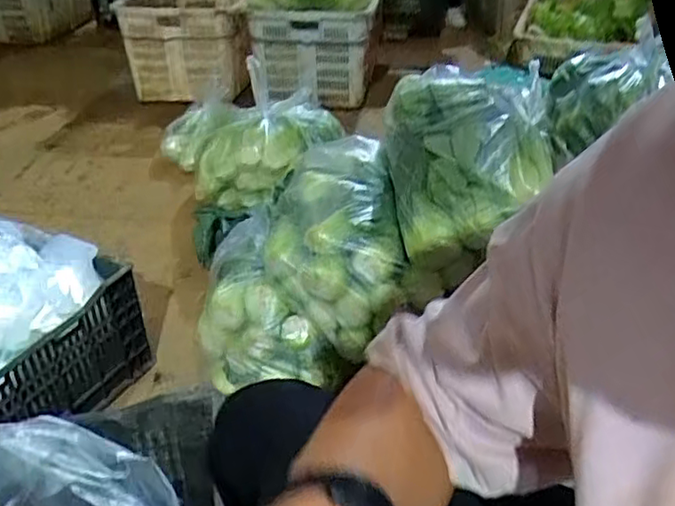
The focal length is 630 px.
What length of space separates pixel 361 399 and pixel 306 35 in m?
2.040

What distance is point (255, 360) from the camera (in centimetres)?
101.2

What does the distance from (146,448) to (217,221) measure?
0.763 metres

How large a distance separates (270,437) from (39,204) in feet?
4.982

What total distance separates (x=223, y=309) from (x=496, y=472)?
723 millimetres

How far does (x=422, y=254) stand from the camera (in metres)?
0.933

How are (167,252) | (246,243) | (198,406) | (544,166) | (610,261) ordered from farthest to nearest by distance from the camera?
(167,252) > (246,243) > (544,166) > (198,406) > (610,261)

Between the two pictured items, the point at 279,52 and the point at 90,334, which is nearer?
the point at 90,334

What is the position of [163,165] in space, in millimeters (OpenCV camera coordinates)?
(-525, -265, 1909)

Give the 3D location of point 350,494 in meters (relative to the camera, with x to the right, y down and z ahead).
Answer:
(0.006, 0.108, 0.281)

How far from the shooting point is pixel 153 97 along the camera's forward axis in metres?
2.424

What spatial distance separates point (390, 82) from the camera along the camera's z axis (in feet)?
9.398

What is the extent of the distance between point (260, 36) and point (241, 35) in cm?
47.8

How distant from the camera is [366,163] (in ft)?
3.451

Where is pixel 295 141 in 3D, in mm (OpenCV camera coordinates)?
(-110, -290, 1644)

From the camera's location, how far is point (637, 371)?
0.249 meters

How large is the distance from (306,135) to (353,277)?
808 millimetres

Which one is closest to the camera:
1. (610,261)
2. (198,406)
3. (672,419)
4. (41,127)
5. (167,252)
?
(672,419)

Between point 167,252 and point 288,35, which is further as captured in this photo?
point 288,35

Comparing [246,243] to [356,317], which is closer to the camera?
[356,317]

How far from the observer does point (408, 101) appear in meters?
0.939

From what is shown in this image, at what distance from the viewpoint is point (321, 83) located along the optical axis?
2309mm

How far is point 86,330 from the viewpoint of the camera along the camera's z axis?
1032mm
